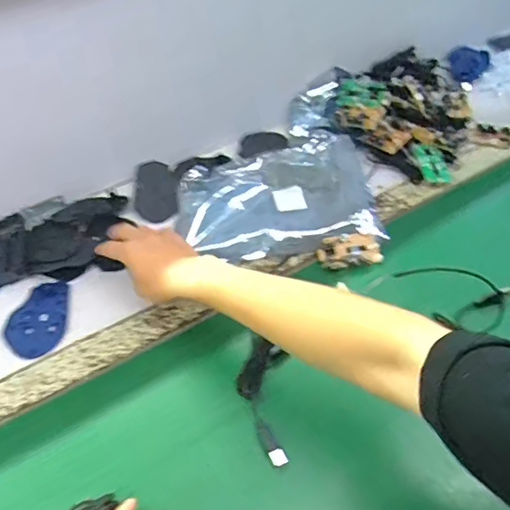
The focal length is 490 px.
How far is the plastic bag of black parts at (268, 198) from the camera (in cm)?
71.0
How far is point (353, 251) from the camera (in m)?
0.641
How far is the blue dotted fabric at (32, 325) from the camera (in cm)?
60.3
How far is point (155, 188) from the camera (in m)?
0.736
